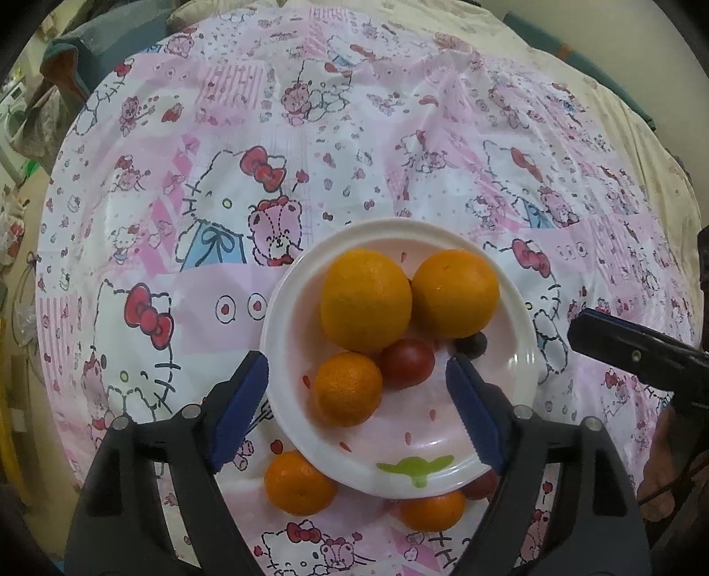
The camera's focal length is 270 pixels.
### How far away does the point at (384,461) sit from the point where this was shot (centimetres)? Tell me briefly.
Close to 14.3 centimetres.

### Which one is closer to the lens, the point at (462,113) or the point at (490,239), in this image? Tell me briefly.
The point at (490,239) sits closer.

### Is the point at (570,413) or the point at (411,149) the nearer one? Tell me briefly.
It looks like the point at (570,413) is nearer.

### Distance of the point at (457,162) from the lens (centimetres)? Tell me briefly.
Close to 26.5 centimetres.

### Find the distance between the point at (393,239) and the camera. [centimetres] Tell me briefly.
That's 20.5 centimetres.

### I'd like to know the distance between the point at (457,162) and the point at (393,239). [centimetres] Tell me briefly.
My estimate is 14.3 centimetres.

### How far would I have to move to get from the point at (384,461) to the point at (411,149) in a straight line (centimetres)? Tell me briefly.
Just about 26.9 centimetres.

